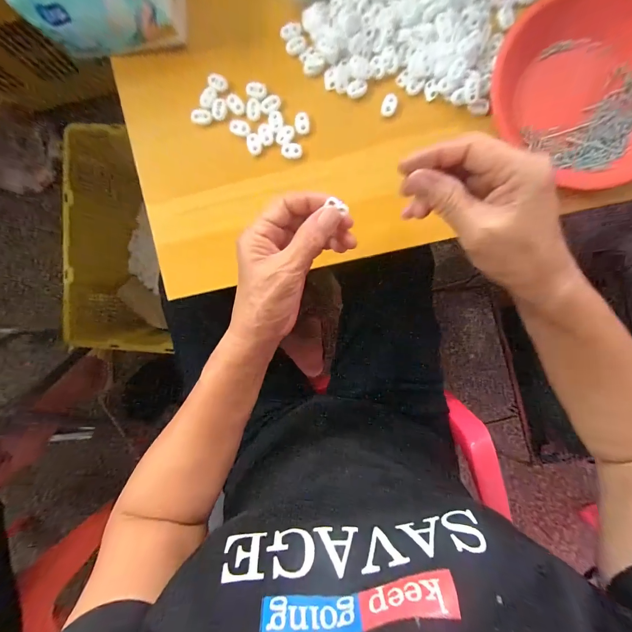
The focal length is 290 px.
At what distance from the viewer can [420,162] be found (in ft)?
0.66

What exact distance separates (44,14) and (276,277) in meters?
0.36

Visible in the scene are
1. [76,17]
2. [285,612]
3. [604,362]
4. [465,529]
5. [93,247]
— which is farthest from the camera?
[93,247]

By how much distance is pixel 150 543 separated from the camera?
23.7 cm

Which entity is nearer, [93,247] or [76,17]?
[76,17]

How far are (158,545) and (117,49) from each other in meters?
0.49

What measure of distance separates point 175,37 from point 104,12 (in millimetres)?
62

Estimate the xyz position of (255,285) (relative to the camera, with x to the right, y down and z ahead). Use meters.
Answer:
(-0.047, -0.023, 0.227)

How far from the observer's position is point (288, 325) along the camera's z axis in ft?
0.85

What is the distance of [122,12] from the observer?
285 mm

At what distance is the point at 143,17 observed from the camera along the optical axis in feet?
0.94

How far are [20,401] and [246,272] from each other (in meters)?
0.65

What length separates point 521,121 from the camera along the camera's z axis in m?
0.31

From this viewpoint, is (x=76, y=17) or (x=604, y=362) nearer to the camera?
(x=604, y=362)

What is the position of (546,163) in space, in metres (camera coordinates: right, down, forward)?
(0.141, -0.094, 0.179)

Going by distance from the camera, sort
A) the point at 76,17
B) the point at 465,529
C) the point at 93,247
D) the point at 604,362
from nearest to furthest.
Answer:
the point at 465,529 < the point at 604,362 < the point at 76,17 < the point at 93,247

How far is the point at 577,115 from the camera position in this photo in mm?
313

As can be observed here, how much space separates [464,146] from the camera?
186mm

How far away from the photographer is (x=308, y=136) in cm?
32.2

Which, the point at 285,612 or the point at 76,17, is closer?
the point at 285,612

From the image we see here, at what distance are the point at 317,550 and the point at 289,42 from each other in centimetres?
46.7

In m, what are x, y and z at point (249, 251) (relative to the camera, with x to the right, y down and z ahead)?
(-0.052, -0.050, 0.227)

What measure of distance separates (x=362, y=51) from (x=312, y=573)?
463 millimetres
